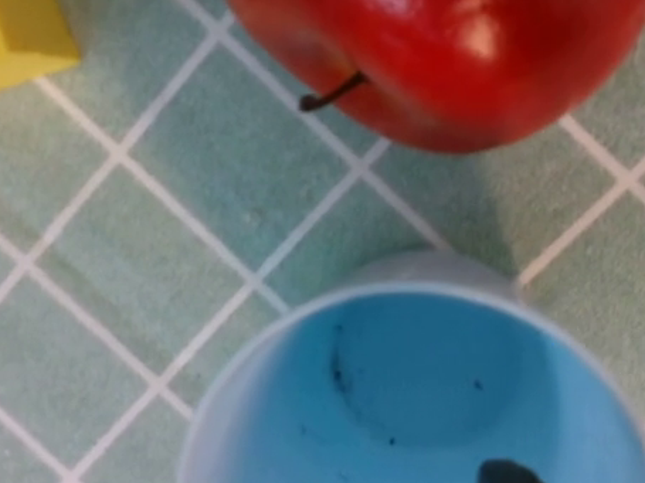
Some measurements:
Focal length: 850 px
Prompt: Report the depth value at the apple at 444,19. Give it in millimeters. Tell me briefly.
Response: Roughly 150 mm from the viewpoint.

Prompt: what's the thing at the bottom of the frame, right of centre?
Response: It's a cup with a blue interior, seen from above.

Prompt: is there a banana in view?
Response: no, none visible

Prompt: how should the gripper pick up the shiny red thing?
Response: gently, around its sides, avoiding the stem

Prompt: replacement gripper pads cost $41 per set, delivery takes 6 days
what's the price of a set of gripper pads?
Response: $41 per set

